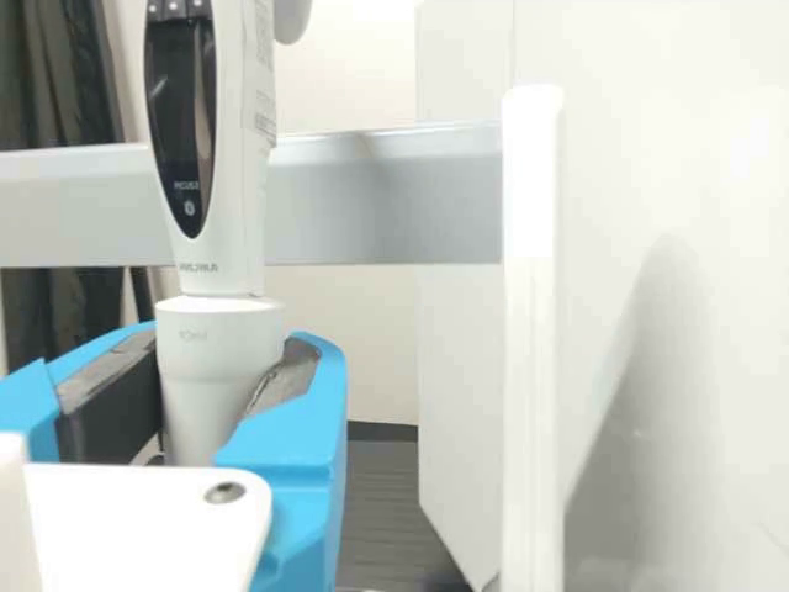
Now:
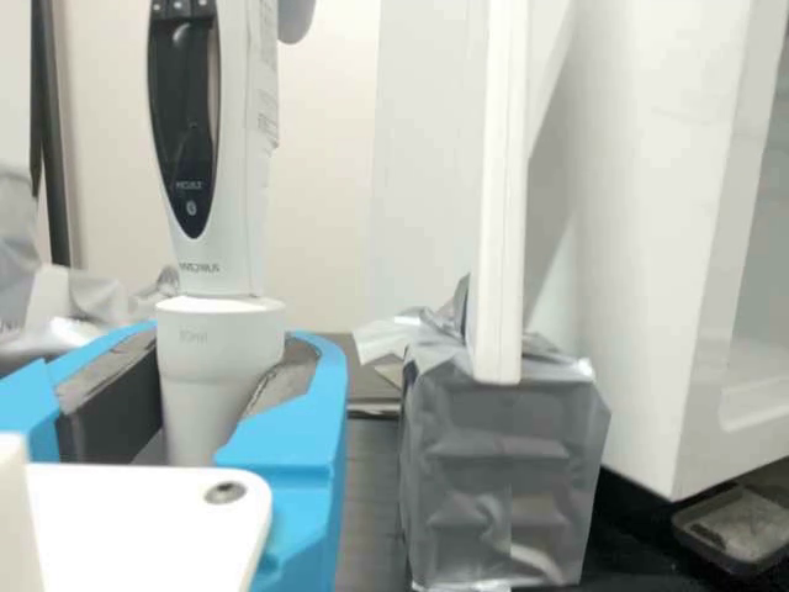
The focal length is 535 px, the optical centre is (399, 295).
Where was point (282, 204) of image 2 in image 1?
[352, 270]
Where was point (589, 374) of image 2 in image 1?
out of view
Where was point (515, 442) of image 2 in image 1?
out of view
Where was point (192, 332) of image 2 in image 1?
moved
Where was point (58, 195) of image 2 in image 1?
[143, 277]
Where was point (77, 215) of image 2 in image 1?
[163, 290]
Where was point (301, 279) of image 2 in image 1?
[375, 344]
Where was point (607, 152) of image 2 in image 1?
[692, 510]
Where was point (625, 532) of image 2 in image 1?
out of view
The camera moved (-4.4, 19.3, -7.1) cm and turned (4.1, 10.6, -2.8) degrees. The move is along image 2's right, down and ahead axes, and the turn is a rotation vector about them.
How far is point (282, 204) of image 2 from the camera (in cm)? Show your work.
Match in image 1: (352, 270)
Lens distortion: small
Corrected for the turn = (352, 270) rotated by (-4.1, -10.6, 2.8) degrees = (250, 303)
Disparity in y = 303 − 204 = 99 px
Pixels from centre = 303 − 295 = 8 px
Depth = (focal length × move down − pixels from centre × move ahead) ÷ disparity = (535 × 19.3 − 8 × (-7.1)) ÷ 99 = (10325.5 − (-56.8)) ÷ 99 = 10382.3 ÷ 99 = 104.9 cm
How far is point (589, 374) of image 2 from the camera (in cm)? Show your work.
Match in image 1: out of view, so can't triangulate
Estimated depth ≈ 27.1 cm
